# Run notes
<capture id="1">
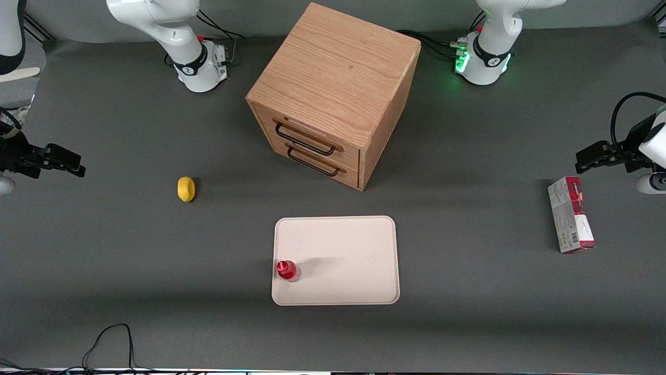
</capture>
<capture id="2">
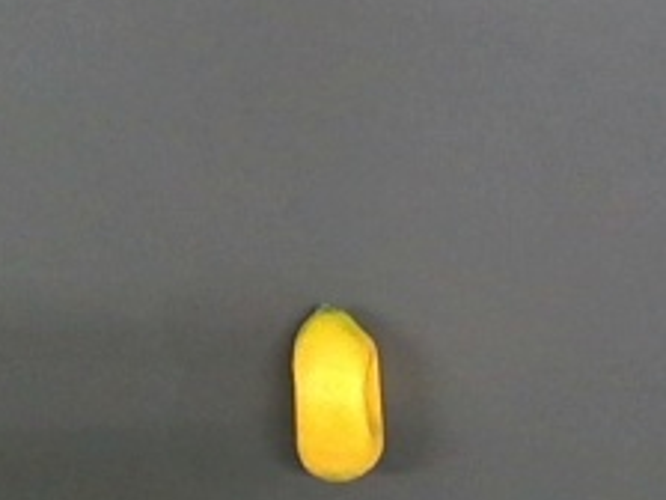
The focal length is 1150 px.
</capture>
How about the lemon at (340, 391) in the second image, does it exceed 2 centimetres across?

yes

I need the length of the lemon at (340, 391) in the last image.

8.5 centimetres

